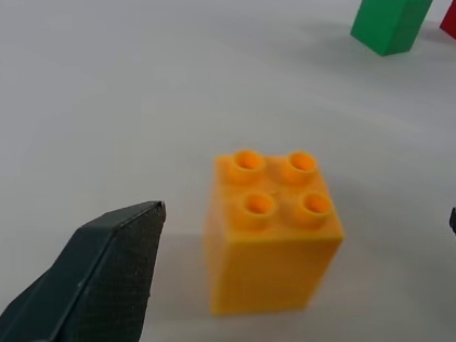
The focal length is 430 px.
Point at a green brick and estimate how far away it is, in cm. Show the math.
Pixel: (393, 9)
Edges: (362, 0), (419, 26)
Span in pixels = √((419 - 362)² + (26 - 0)²) = 63 px
Actual span ≈ 4.0 cm
Depth = focal length · actual span / span in pixels = 430 · 4.0 / 63 = 27.3 cm
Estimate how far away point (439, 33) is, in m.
0.314
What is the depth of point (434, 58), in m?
0.279
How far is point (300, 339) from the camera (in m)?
0.127
